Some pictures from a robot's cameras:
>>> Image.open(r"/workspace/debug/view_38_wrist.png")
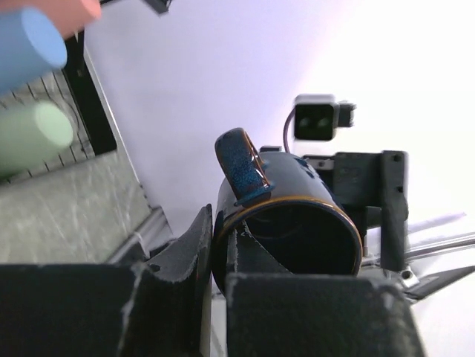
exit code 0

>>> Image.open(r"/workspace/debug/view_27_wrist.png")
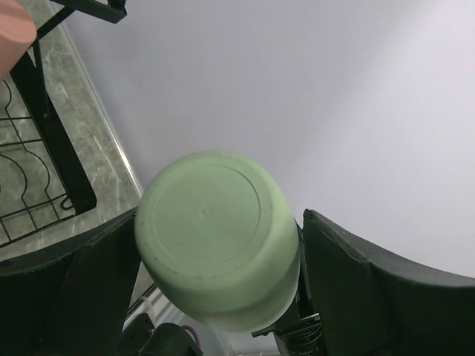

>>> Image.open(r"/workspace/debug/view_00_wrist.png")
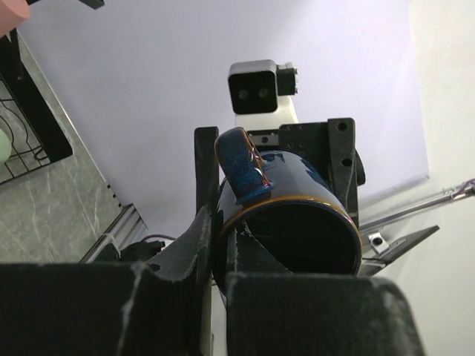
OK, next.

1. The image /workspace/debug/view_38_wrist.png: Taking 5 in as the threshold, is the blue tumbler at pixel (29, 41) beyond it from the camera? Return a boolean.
True
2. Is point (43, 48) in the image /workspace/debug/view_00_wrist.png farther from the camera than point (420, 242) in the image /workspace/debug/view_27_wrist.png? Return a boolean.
True
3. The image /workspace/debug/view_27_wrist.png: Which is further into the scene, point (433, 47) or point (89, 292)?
Point (433, 47).
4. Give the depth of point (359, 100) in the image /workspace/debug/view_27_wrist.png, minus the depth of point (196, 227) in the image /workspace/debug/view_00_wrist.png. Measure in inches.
15.3 in.
